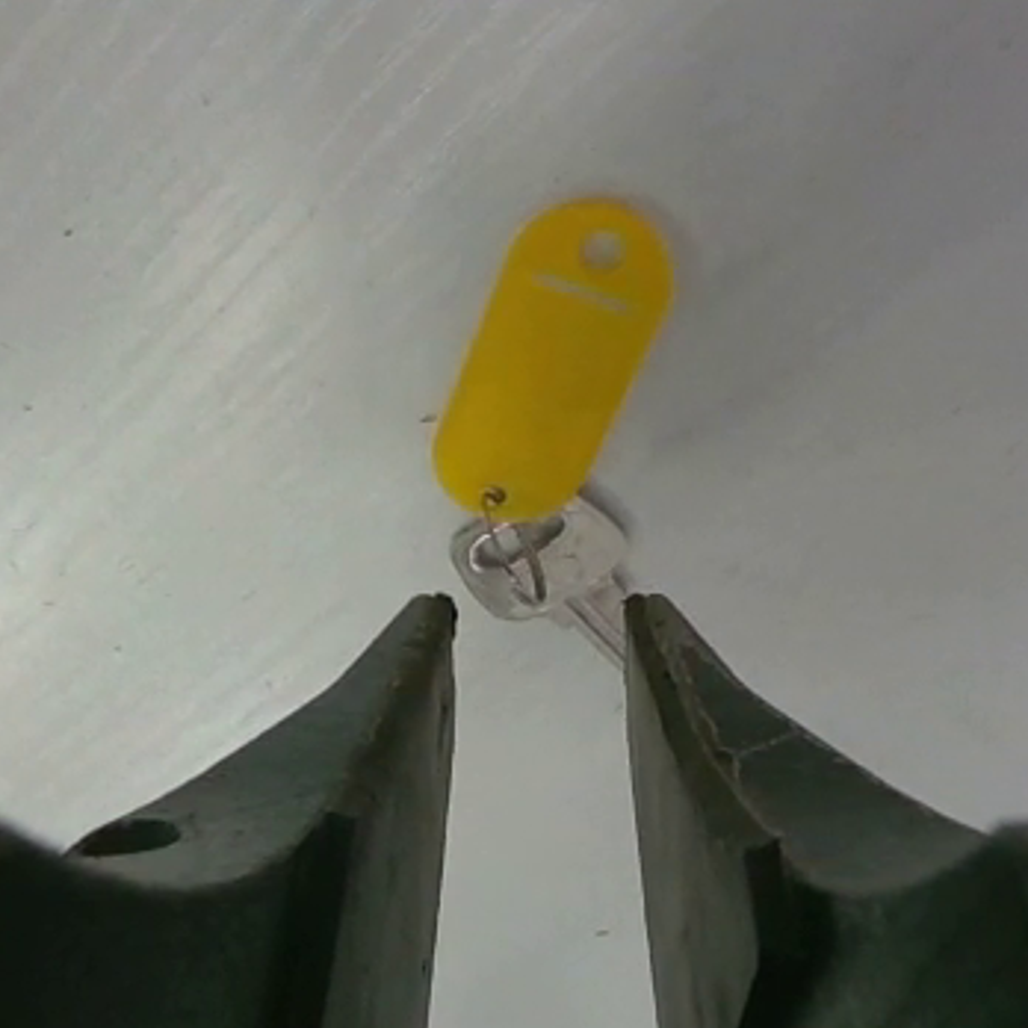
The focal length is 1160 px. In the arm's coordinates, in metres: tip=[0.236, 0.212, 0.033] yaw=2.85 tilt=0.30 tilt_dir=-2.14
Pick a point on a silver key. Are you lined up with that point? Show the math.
Silver key: pixel (571, 547)
Going straight down, the gripper lands at: (529, 521)
Gap right in the picture ~ 0.007 m
Gap up in the picture ~ -0.008 m
Picture right, in the arm's axes = (cos(yaw), sin(yaw)) = (cos(2.85), sin(2.85)) = (-0.958, 0.287)
Picture up, in the arm's axes = (-sin(yaw), cos(yaw)) = (-0.287, -0.958)
Move = gap right * picture right + gap up * picture up = 0.007 * (-0.958, 0.287) + (-0.008) * (-0.287, -0.958) = (-0.004, 0.010) m
New position = tip + move = (0.236, 0.212) + (-0.004, 0.010) = (0.232, 0.222) m
Length of the move = sqrt((-0.004)**2 + 0.010**2) = 0.011 m
Lined up (within 0.02 m)? 0.011 < 0.02, so yes
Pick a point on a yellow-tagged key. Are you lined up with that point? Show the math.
Yellow-tagged key: pixel (586, 288)
Going straight down, the gripper lands at: (529, 521)
Gap right in the picture ~ 0.007 m
Gap up in the picture ~ 0.036 m
Picture right, in the arm's axes = (cos(yaw), sin(yaw)) = (cos(2.85), sin(2.85)) = (-0.958, 0.287)
Picture up, in the arm's axes = (-sin(yaw), cos(yaw)) = (-0.287, -0.958)
Move = gap right * picture right + gap up * picture up = 0.007 * (-0.958, 0.287) + 0.036 * (-0.287, -0.958) = (-0.017, -0.032) m
New position = tip + move = (0.236, 0.212) + (-0.017, -0.032) = (0.219, 0.180) m
Length of the move = sqrt((-0.017)**2 + (-0.032)**2) = 0.036 m
Lined up (within 0.02 m)? 0.036 >= 0.02, so no
